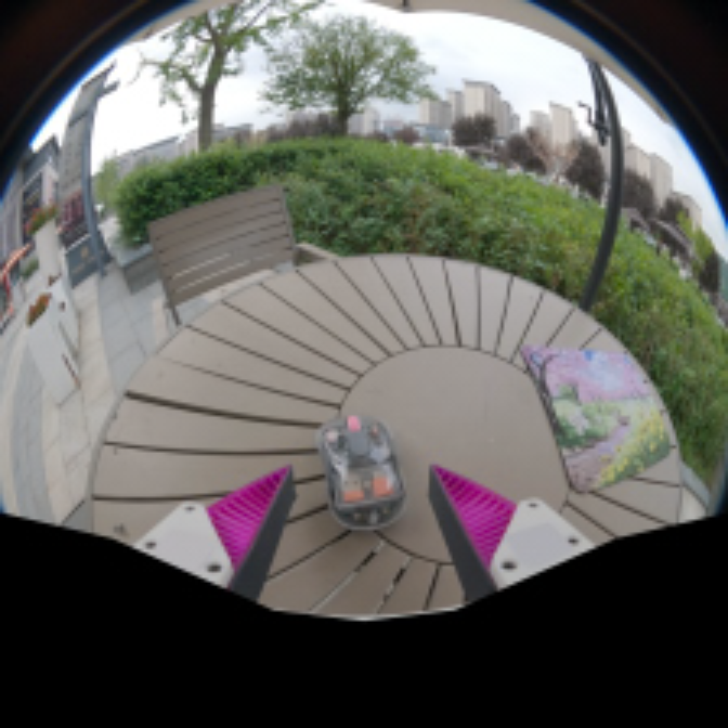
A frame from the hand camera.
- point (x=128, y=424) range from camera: 9.4 inches
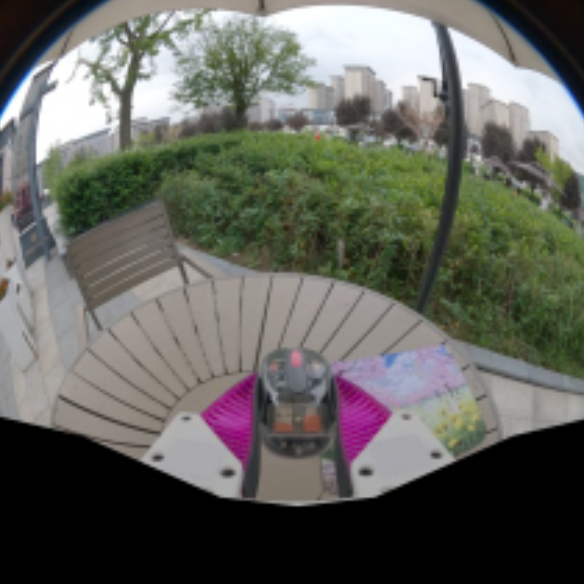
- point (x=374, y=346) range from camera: 16.5 inches
